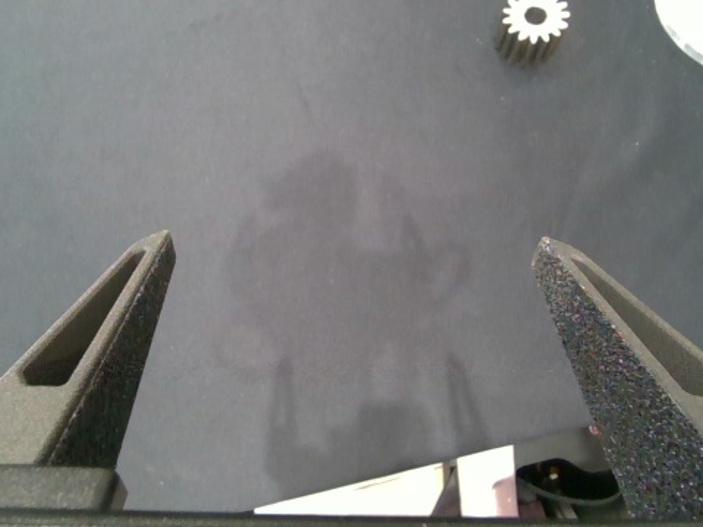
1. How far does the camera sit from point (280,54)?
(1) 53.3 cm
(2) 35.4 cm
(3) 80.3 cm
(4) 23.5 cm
(2) 35.4 cm
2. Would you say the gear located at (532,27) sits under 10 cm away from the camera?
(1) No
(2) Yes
(1) No
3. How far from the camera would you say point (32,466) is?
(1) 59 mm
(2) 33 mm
(1) 59 mm
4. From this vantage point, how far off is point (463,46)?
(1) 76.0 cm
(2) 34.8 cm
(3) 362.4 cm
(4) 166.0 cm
(2) 34.8 cm
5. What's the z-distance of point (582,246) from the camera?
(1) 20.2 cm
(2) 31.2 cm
(2) 31.2 cm
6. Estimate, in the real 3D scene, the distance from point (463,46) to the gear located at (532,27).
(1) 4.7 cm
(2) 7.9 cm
(1) 4.7 cm
